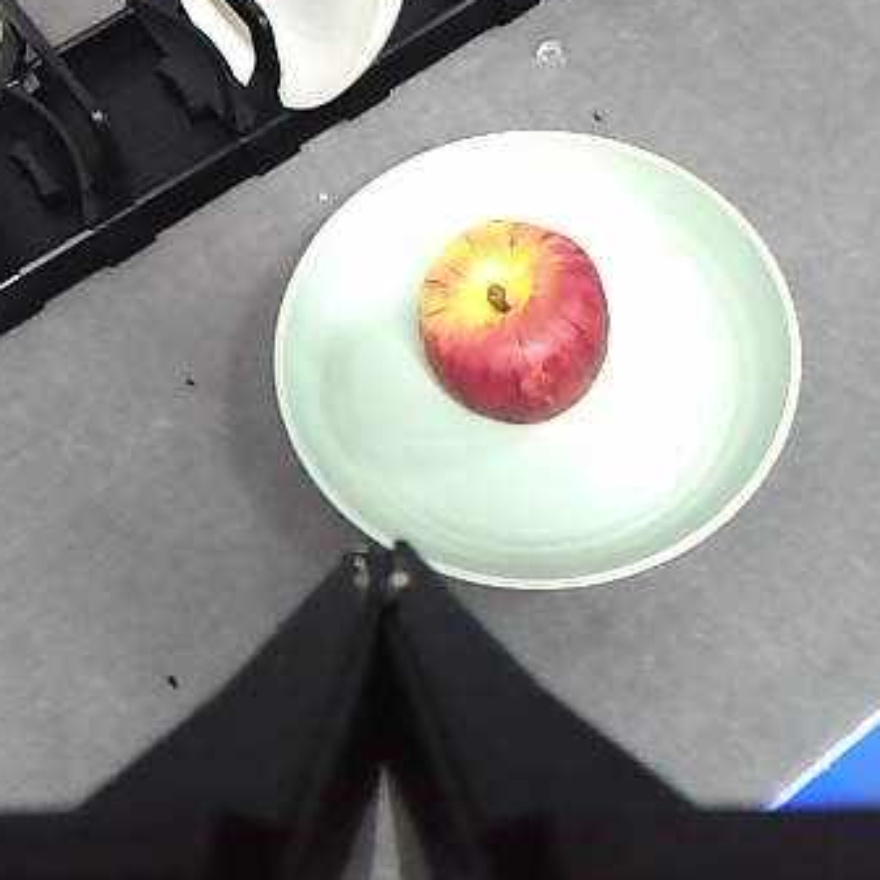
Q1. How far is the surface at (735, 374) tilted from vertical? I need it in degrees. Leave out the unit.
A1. 66

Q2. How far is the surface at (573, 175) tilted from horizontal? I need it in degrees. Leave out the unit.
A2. 34

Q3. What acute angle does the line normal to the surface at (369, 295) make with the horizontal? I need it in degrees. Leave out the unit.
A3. 73

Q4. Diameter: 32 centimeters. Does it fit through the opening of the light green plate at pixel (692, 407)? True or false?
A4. False.

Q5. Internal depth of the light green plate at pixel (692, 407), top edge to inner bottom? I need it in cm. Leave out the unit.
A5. 2

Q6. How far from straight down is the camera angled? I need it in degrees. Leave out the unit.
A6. 24

